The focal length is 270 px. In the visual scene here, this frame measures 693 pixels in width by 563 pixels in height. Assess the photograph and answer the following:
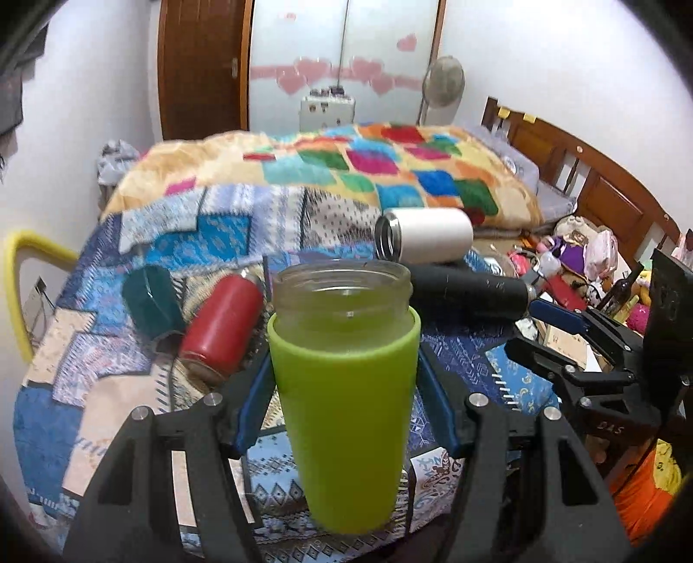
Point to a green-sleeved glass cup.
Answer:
[346,415]

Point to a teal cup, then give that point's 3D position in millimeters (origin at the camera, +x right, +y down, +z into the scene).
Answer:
(151, 298), at (-212, 21, 232)

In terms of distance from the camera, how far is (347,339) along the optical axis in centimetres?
8.0

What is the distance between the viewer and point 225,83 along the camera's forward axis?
5.961 ft

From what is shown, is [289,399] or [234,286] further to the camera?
[234,286]

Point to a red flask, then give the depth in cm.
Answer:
(221,325), 22.7 cm

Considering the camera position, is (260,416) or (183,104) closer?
(260,416)

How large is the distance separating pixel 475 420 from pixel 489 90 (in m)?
2.005

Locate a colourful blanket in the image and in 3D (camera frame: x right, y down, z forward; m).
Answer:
(368, 173), at (0.064, -0.313, 0.741)

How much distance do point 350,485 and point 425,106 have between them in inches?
89.14

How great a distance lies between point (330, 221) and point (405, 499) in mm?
543

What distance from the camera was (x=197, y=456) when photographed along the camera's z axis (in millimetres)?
47

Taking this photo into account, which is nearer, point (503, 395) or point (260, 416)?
point (260, 416)

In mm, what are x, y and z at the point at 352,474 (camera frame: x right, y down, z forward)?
(2, 84, 93)

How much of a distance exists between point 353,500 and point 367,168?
0.793m

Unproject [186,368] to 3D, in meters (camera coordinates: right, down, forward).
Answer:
(-0.155, 0.086, 0.214)

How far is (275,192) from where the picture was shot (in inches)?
21.57

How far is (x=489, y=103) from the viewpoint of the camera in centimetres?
126.8

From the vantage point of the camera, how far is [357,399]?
0.269 feet

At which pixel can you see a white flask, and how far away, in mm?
(427, 234), 347 mm

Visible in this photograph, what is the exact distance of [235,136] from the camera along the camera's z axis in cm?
87.7

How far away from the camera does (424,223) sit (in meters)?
0.348
